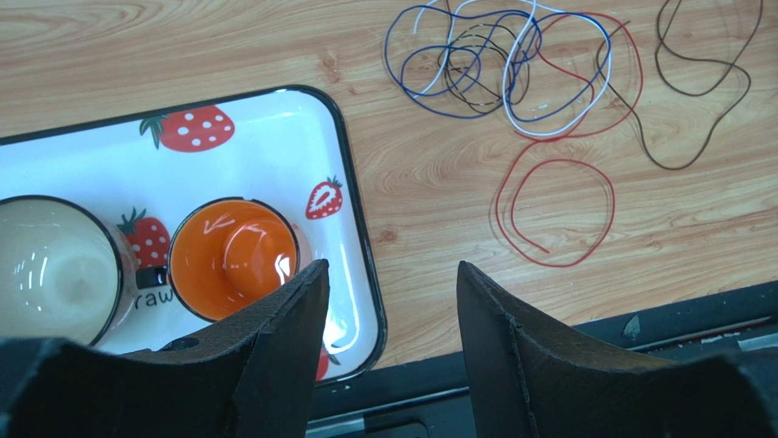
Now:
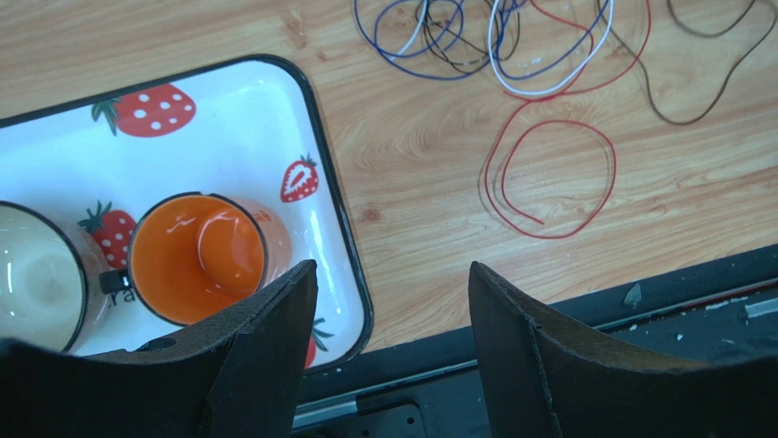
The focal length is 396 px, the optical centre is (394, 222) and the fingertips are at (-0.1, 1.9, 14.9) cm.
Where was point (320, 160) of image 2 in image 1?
[346, 181]
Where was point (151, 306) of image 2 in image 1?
[187, 303]
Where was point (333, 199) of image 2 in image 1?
[356, 218]
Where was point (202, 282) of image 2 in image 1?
[225, 289]
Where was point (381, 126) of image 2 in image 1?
[402, 155]
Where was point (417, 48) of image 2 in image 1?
[438, 89]
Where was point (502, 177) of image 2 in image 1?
[511, 208]
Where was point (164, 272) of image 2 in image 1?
[198, 272]
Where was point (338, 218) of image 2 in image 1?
[359, 236]
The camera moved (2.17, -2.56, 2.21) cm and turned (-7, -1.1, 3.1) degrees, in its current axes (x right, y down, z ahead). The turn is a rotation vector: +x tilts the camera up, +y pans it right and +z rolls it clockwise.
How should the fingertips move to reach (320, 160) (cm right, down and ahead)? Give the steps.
In image 1: (346, 181)
Lens distortion: small
Corrected for the turn = (346, 181) rotated by (7, 1.1, -3.1) degrees = (349, 134)
Shift in x = 349 − 320 = 29 px
Pixels from centre = 349 − 394 = -45 px
Depth = (focal length × move right − pixels from centre × move ahead) ÷ shift = (396 × 2.17 − (-45) × 2.21) ÷ 29 = (859.32 − (-99.45)) ÷ 29 = 958.77 ÷ 29 = 33.1 cm
Right of the camera = (x − centre x) × depth ÷ focal length = (320 − 394) × 33.1 ÷ 396 = -6.2 cm
Down from the camera = (y − centre y) × depth ÷ focal length = (160 − 222) × 33.1 ÷ 396 = -5.2 cm
From the fingertips = (right, down, depth) − fingertips = (-6.2, -5.2, 33.1) − (-0.1, 1.9, 14.9) = (-6.1, -7.1, 18.2) cm
Between the fingers? no
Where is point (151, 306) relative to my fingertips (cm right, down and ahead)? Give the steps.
In image 1: (187, 303)
Lens distortion: small
Corrected for the turn = (187, 303) rotated by (7, 1.1, -3.1) degrees = (204, 264)
Shift in x = 204 − 151 = 53 px
Pixels from centre = 204 − 394 = -190 px
Depth = (focal length × move right − pixels from centre × move ahead) ÷ shift = (396 × 2.17 − (-190) × 2.21) ÷ 53 = (859.32 − (-419.9)) ÷ 53 = 1279.22 ÷ 53 = 24.1 cm
Right of the camera ≈ -14.9 cm
Down from the camera ≈ 5.2 cm
From the fingertips = (right, down, depth) − fingertips = (-14.9, 5.2, 24.1) − (-0.1, 1.9, 14.9) = (-14.8, 3.3, 9.2) cm
Between the fingers? no
